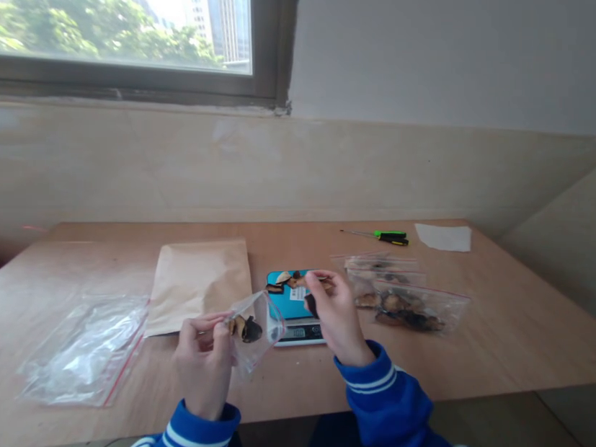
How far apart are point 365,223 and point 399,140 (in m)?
0.317

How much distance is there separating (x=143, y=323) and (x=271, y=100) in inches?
23.40

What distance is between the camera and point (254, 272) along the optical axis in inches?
20.52

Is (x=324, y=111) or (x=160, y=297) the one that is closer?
(x=160, y=297)

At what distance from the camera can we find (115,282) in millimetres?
472

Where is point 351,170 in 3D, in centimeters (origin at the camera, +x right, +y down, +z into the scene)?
(13.7, -17.9, 58.3)

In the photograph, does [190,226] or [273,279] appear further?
[190,226]

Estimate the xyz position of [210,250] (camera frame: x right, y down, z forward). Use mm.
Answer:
(-191, 79, 500)

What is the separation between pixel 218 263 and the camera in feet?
1.555

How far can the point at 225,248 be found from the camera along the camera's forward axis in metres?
0.513

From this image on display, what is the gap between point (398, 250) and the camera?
0.629m

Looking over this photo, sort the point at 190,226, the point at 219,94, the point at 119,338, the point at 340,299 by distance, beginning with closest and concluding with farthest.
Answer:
the point at 340,299, the point at 119,338, the point at 219,94, the point at 190,226

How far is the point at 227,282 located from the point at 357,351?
27.8cm

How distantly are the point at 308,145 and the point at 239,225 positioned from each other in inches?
14.00

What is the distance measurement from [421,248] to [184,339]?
61.5cm

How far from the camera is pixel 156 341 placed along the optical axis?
37.9 centimetres

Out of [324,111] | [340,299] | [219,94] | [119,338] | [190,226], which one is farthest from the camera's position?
[190,226]

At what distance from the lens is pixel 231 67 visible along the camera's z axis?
39.9 cm

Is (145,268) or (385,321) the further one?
(145,268)

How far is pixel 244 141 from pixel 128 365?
556 millimetres

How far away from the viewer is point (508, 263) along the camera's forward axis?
62.0cm

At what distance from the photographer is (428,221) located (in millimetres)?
753

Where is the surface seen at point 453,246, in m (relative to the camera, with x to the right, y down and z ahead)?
(0.437, 0.084, 0.657)
